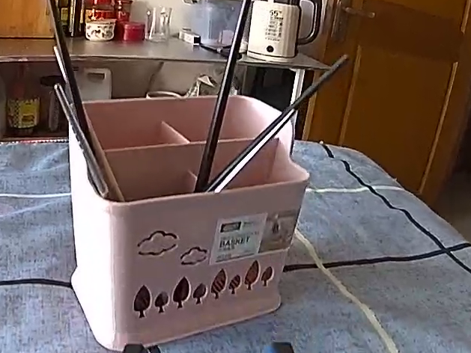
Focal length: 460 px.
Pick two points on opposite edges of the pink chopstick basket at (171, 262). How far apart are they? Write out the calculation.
Actual size ≈ 17.3 cm
Edges: (187, 97), (192, 334)
Size in pixels = sqrt((192 - 187)^2 + (334 - 97)^2) = 237 px
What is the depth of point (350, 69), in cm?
146.3
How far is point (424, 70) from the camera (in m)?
1.55
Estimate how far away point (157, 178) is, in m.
0.29
